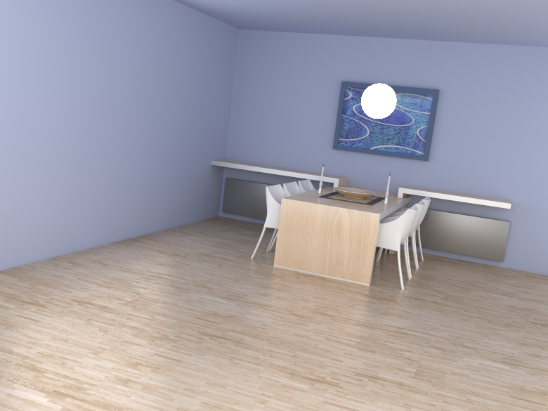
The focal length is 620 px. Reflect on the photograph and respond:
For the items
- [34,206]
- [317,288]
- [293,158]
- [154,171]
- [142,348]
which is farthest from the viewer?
[293,158]

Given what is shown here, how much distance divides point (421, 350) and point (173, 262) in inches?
104

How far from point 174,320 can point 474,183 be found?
4.92 m

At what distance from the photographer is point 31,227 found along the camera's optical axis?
538 centimetres

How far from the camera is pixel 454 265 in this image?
7.69m

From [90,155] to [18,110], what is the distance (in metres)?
1.09

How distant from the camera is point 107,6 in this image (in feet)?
19.4

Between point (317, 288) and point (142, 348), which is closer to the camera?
point (142, 348)

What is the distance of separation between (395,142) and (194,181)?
2.69m

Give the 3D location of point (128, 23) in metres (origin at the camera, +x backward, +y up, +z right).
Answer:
(-6.28, 1.85, -1.48)

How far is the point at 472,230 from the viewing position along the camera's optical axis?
7.95 metres

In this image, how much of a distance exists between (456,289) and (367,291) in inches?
44.1

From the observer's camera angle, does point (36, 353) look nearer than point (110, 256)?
Yes

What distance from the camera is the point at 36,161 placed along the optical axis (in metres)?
5.30

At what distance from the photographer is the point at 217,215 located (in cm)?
915

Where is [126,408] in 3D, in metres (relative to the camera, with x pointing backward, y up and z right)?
(-3.06, -1.01, -0.73)

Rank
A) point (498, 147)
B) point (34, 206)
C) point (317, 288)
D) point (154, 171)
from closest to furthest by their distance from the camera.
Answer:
point (34, 206)
point (317, 288)
point (154, 171)
point (498, 147)

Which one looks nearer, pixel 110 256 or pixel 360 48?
pixel 110 256

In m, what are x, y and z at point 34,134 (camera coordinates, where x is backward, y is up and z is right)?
(-5.23, 0.61, -2.05)

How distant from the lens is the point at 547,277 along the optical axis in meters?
7.67

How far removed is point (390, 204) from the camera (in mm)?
6988

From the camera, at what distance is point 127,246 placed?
651 cm

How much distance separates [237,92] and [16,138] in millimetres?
4339
